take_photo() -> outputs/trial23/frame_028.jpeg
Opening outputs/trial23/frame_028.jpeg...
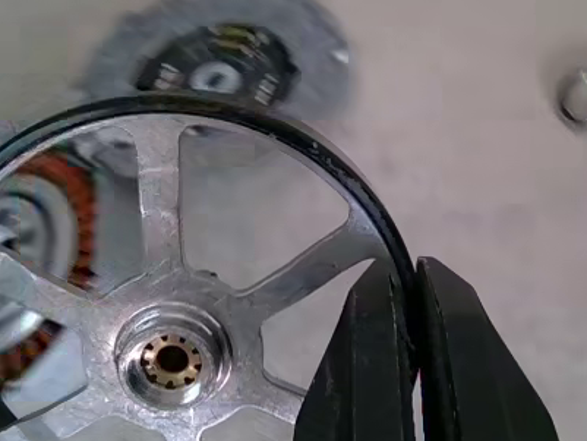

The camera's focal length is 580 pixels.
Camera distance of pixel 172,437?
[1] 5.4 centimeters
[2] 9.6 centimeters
[2]
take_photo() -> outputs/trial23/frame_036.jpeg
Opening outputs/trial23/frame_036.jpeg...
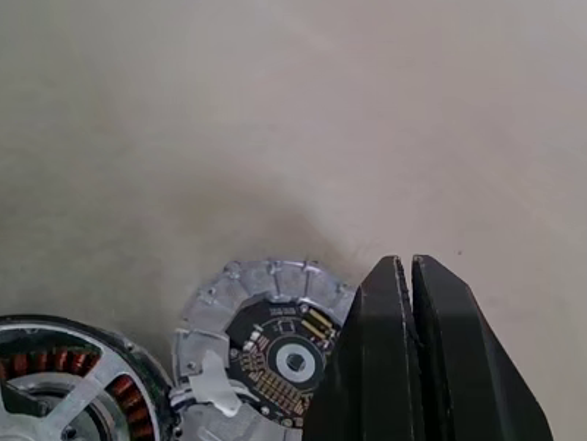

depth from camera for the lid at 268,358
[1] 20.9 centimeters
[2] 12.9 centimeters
[1]
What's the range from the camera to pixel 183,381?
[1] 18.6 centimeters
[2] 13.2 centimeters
[1]
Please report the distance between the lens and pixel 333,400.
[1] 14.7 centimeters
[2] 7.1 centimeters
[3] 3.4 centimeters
[2]
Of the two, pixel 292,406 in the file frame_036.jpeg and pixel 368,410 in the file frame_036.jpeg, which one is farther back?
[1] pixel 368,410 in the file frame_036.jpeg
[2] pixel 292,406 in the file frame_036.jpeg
[2]
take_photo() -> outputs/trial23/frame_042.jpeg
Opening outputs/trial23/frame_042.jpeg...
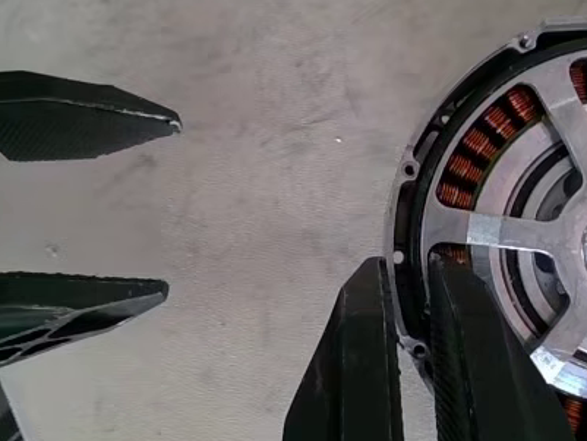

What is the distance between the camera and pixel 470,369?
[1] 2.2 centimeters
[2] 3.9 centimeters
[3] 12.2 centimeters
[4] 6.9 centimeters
[4]
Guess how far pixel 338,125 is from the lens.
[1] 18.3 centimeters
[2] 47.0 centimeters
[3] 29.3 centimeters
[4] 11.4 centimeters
[1]
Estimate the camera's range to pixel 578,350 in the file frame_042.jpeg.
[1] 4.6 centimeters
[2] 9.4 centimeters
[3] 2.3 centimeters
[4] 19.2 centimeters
[2]
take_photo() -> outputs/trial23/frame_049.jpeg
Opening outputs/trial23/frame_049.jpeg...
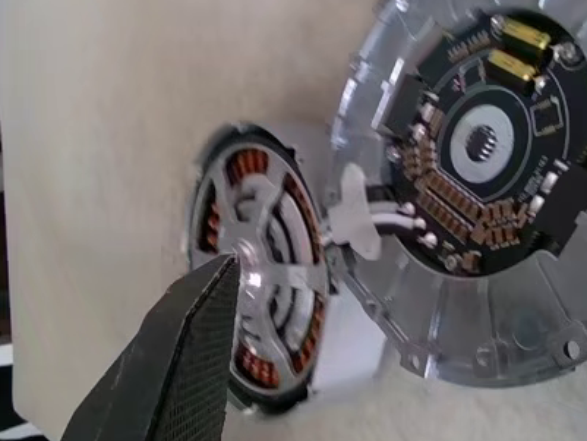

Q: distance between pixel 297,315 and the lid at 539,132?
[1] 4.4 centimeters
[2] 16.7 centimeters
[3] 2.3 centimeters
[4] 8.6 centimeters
[4]
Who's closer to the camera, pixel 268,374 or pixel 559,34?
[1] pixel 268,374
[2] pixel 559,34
[2]
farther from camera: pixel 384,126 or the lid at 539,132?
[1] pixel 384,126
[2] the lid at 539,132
[1]
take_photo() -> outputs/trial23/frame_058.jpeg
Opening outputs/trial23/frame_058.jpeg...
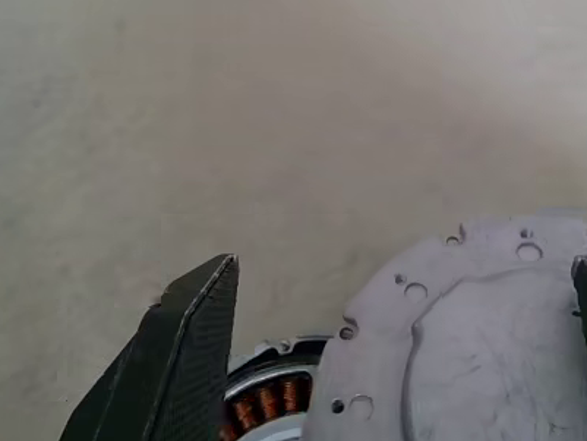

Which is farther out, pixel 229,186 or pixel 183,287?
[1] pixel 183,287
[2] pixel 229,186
[2]
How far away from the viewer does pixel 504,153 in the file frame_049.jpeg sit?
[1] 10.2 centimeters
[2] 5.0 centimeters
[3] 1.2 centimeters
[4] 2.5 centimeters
[1]
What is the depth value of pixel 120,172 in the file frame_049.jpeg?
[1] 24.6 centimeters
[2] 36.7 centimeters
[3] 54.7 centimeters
[2]
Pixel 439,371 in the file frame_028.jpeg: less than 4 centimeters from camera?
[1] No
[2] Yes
[1]
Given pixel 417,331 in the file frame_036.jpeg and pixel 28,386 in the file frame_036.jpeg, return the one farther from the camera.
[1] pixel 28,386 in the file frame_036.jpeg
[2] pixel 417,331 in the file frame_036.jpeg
[1]
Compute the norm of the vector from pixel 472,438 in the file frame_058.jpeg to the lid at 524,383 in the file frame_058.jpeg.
1.3 centimeters
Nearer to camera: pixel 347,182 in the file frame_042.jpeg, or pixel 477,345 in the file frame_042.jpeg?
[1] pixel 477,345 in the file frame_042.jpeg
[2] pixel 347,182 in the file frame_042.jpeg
[1]
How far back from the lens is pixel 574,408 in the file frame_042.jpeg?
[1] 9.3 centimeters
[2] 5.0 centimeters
[1]
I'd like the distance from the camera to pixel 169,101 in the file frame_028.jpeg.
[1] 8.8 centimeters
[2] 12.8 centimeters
[1]
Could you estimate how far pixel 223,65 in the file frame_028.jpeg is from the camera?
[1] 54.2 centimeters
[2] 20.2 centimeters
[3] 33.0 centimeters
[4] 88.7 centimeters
[2]
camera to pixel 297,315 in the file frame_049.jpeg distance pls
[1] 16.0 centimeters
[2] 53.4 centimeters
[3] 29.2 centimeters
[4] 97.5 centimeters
[1]
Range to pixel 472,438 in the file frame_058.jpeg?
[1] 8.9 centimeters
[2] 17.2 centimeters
[1]
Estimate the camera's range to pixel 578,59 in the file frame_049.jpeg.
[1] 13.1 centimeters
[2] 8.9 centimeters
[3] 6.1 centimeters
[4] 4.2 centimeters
[2]
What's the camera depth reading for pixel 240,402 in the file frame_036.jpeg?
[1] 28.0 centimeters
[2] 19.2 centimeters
[2]
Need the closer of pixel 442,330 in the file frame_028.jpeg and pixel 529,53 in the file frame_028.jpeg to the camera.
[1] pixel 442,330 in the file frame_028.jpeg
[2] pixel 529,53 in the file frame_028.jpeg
[1]
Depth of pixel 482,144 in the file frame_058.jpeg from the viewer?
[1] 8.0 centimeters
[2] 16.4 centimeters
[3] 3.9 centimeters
[2]
